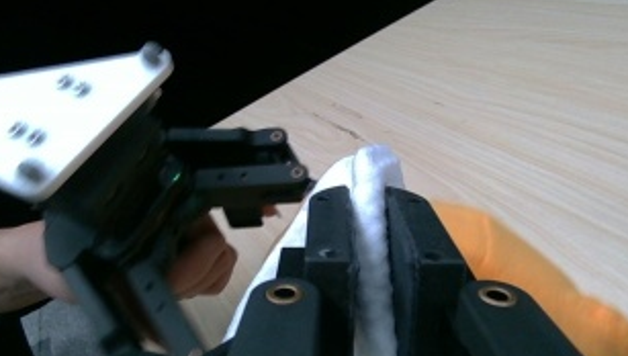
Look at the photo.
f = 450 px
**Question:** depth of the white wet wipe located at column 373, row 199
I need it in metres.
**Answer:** 0.109 m

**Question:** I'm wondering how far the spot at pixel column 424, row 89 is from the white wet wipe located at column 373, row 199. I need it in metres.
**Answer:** 0.377 m

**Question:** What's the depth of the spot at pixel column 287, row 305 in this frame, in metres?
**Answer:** 0.064 m

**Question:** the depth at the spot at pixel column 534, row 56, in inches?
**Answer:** 17.3 in

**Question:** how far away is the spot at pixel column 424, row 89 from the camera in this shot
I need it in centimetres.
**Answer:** 46.0 cm

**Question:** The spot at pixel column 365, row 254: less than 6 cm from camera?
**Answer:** no

